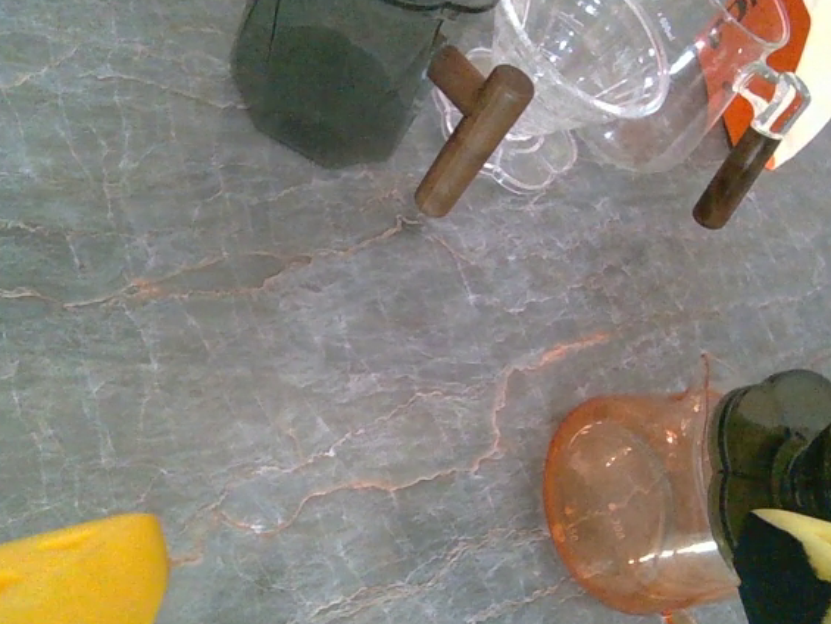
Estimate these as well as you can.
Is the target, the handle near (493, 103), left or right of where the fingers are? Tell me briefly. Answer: Right, no doubt.
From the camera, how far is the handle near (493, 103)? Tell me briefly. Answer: 22.8 cm or so.
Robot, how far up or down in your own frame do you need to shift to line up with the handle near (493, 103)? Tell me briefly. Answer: That's 5.3 cm up, gripper frame.
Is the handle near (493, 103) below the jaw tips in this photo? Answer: No.
